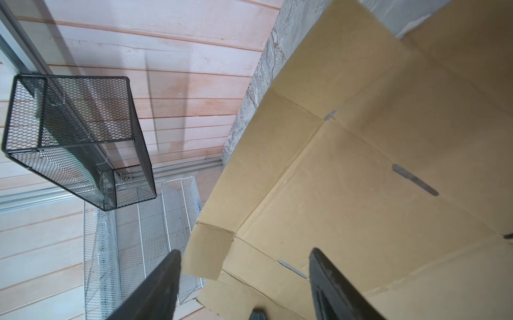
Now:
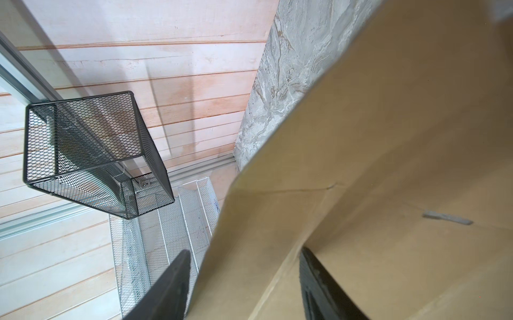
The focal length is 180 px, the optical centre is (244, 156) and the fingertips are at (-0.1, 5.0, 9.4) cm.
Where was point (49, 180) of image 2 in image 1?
[30, 152]
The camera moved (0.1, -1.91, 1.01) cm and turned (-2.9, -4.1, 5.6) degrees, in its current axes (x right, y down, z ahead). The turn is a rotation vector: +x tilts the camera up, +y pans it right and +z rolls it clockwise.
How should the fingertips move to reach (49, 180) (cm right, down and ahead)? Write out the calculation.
In image 1: (30, 152)
Lens distortion: small, but non-square pixels can throw off triangulation
Depth by eye ≈ 21.9 cm
Right of the camera = (x - centre x) · depth / focal length = (49 - 244) · 21.9 / 180 = -23.7 cm
Down from the camera = (y - centre y) · depth / focal length = (180 - 156) · 21.9 / 180 = 2.9 cm
Offset = (right, down, depth) - fingertips = (-23.7, 2.9, 21.9) - (-0.1, 5.0, 9.4) = (-23.6, -2.1, 12.5) cm
Would closing now pinch that exact spot? no
